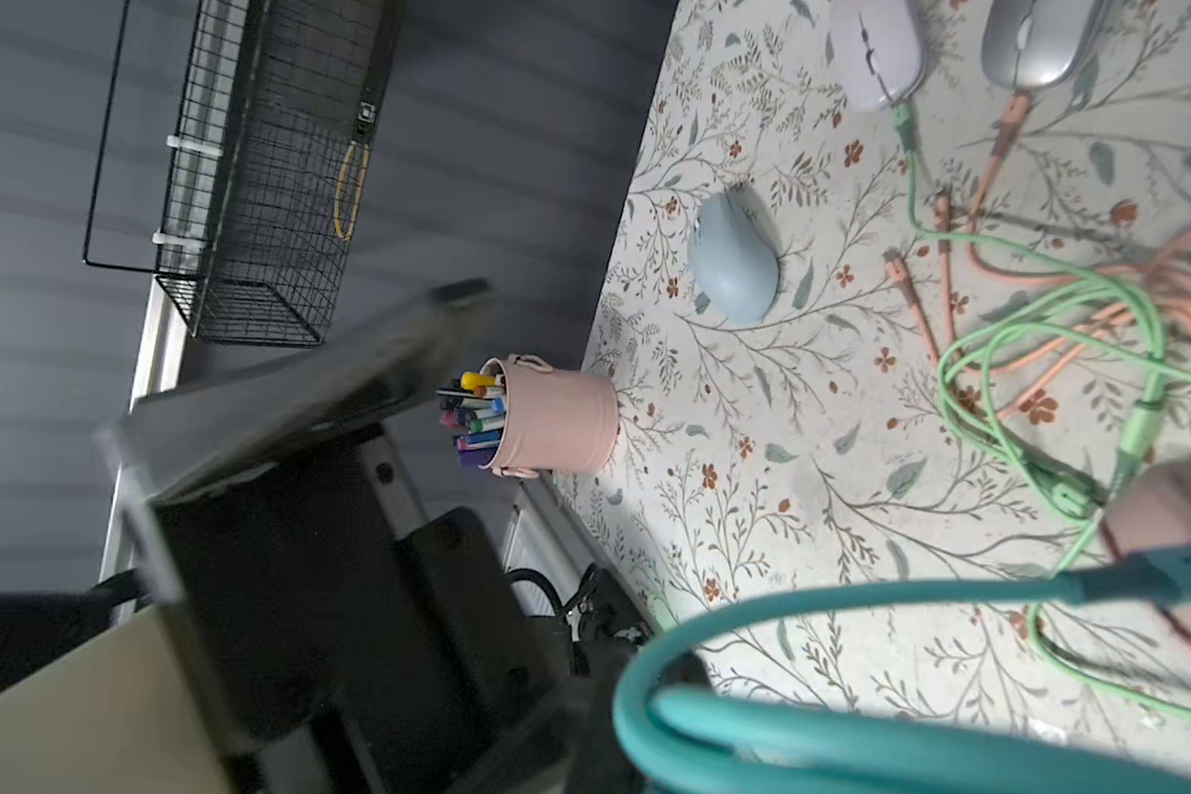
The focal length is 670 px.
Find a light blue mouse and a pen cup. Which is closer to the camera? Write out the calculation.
Light blue mouse: pixel (735, 263), depth ≈ 49.1 cm
Pen cup: pixel (564, 411), depth ≈ 61.3 cm
Compare the depths: 49.1 < 61.3
Closer: light blue mouse
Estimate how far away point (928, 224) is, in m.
0.396
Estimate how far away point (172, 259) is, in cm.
55.3
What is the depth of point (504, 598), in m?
0.175
